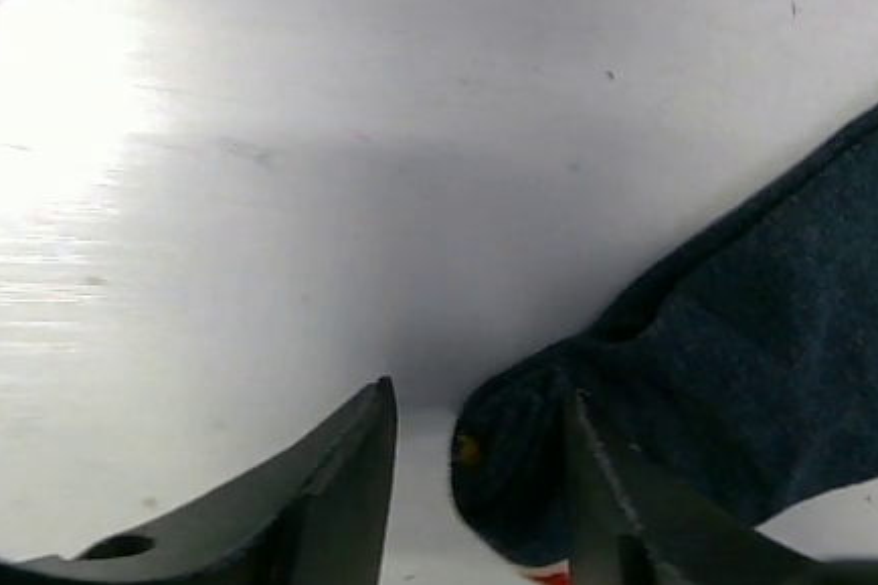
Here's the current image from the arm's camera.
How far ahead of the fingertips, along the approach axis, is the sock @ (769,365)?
18 mm
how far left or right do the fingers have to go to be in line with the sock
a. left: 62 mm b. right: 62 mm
b.
